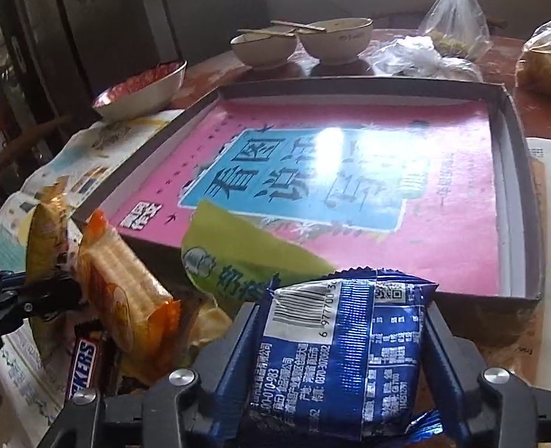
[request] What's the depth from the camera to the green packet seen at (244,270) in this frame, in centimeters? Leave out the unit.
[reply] 15.3
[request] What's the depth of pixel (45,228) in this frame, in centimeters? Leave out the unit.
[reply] 16.5
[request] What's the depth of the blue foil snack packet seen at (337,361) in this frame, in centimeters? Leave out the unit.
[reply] 9.5
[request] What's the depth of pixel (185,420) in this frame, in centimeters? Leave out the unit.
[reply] 7.0
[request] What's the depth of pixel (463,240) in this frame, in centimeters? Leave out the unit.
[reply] 16.6
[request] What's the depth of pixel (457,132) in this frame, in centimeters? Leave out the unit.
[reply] 23.9
